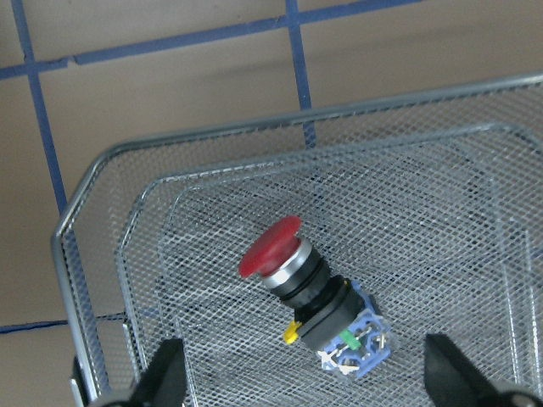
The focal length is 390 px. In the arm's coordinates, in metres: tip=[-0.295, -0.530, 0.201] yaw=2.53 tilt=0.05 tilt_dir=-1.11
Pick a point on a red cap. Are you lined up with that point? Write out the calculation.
Red cap: pixel (274, 248)
Going straight down, the gripper lands at: (298, 293)
Gap right in the image ~ -0.014 m
Gap up in the image ~ 0.027 m
Image right, in the arm's axes = (cos(yaw), sin(yaw)) = (cos(2.53), sin(2.53)) = (-0.819, 0.574)
Image up, in the arm's axes = (-sin(yaw), cos(yaw)) = (-0.574, -0.819)
Move = gap right * image right + gap up * image up = -0.014 * (-0.819, 0.574) + 0.027 * (-0.574, -0.819) = (-0.004, -0.030) m
Target = tip + move = (-0.295, -0.530) + (-0.004, -0.030) = (-0.299, -0.560) m
Distance to move = sqrt((-0.004)**2 + (-0.030)**2) = 0.030 m
Lined up (within 0.02 m)? 0.030 >= 0.02, so no
